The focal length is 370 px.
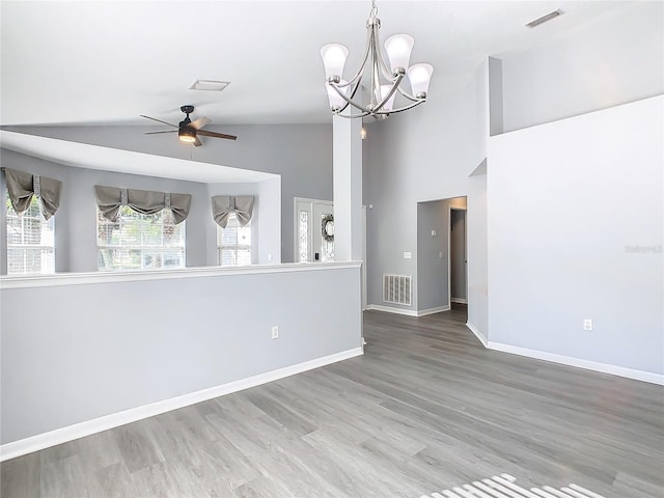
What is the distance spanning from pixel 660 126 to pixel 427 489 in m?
3.53

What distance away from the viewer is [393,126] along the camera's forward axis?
6.57 metres

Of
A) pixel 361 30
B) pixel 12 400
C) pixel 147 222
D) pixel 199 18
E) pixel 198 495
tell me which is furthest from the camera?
pixel 147 222

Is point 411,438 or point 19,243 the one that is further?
point 19,243

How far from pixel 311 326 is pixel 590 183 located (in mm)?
3082

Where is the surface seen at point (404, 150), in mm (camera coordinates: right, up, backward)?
(1256, 1708, -6395)

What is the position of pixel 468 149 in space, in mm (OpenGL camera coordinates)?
(1965, 1427, -5285)

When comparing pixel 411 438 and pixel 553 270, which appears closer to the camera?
pixel 411 438

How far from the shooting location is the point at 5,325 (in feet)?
7.08

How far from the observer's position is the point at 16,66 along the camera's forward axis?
2730 millimetres

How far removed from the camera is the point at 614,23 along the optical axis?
357cm

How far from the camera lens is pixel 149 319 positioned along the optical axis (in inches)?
106

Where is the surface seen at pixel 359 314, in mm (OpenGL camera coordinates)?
(317, -759, -4230)

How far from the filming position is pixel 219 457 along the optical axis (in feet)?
7.04

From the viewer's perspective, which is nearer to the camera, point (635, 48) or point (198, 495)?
point (198, 495)

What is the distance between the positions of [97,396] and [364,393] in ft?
6.41

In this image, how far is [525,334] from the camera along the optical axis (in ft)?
13.4

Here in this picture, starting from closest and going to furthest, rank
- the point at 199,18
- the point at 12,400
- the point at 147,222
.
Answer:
the point at 12,400 → the point at 199,18 → the point at 147,222

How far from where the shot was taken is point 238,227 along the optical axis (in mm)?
6863

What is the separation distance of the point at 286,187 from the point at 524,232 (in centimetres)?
378

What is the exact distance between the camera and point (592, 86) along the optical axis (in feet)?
12.3

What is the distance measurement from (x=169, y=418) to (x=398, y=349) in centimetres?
262

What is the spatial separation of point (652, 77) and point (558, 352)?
9.09 feet
